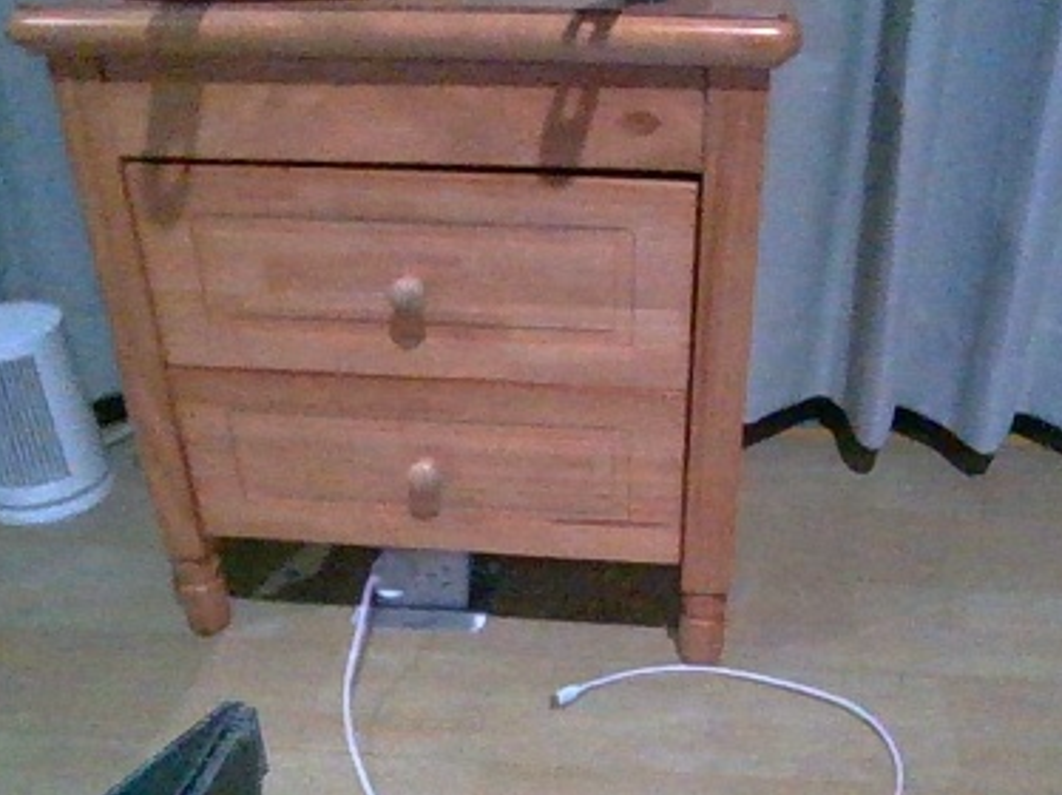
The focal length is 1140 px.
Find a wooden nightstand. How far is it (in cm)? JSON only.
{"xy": [424, 239], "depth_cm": 74.3}
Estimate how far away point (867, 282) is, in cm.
105.9
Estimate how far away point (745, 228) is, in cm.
71.7
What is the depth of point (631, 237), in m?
0.730
